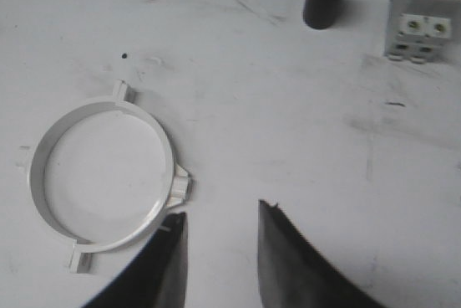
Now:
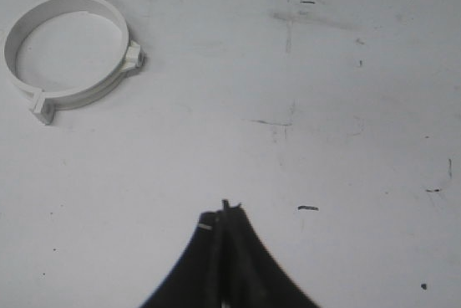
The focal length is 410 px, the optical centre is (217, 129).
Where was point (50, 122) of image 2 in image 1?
[87, 270]
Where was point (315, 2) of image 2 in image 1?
[405, 105]
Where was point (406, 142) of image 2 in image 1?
out of view
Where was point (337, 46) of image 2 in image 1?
[434, 175]
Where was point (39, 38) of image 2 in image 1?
[69, 148]
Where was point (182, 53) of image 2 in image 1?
[237, 177]
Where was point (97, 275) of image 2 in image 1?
out of view
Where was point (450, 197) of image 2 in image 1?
out of view
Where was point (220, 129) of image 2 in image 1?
hidden
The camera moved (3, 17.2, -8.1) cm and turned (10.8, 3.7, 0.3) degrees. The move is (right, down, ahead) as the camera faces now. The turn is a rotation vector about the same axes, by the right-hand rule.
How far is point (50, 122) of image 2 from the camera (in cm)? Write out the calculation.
Same point in image 1: (87, 270)
Lens distortion: small
Without the rotation = (87, 270) rotated by (-10.8, -3.7, -0.3) degrees = (45, 369)
Shift in y = 369 - 122 = 247 px
Pixels from centre = 369 - 129 = 240 px
Depth = (focal length * move down - pixels from centre * move ahead) / shift = (410 * 17.2 - 240 * (-8.1)) / 247 = (7052 - (-1944)) / 247 = 8996 / 247 = 36.4 cm
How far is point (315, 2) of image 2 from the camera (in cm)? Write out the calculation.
Same point in image 1: (405, 105)
Lens distortion: small
Without the rotation = (405, 105) rotated by (-10.8, -3.7, -0.3) degrees = (375, 181)
Shift in y = 181 - 2 = 179 px
Pixels from centre = 181 - 129 = 52 px
Depth = (focal length * move down - pixels from centre * move ahead) / shift = (410 * 17.2 - 52 * (-8.1)) / 179 = (7052 - (-421.2)) / 179 = 7473.2 / 179 = 41.7 cm
